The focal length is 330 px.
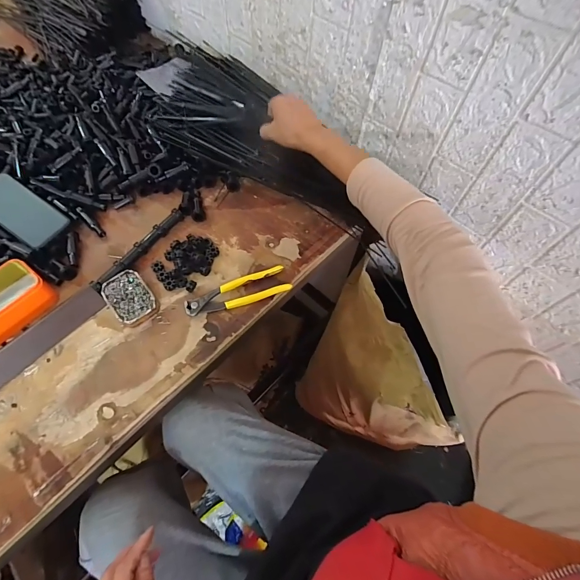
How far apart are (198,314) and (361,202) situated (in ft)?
0.955

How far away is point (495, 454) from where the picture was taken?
0.223m

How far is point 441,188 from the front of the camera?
59.6cm

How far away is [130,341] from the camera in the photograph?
484 mm

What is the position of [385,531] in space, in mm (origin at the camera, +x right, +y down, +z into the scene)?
(77, 197, 270)

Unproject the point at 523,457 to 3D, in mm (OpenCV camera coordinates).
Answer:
(145, 105, 208)

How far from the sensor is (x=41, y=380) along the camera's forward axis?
452mm

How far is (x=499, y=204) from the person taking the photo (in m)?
0.541

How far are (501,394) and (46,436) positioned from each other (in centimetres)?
51.4

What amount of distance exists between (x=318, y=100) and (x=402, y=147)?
7.82 inches

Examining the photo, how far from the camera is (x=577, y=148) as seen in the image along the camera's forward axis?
1.400 ft

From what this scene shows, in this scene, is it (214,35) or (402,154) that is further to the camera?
(214,35)

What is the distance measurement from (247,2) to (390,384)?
0.771m

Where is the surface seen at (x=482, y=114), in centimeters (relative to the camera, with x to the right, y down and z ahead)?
(27.4, -25.0, 48.0)

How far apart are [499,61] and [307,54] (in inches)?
13.03

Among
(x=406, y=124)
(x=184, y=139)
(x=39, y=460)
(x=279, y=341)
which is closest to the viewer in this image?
(x=39, y=460)

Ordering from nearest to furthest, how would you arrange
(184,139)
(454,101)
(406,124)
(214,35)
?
(454,101)
(406,124)
(184,139)
(214,35)

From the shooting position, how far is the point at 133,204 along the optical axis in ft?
2.010

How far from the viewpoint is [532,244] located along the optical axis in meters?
0.545

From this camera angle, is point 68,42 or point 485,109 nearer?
point 485,109

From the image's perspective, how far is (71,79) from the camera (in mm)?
668

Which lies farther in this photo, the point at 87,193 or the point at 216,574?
the point at 87,193

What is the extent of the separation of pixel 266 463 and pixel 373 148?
0.590 meters
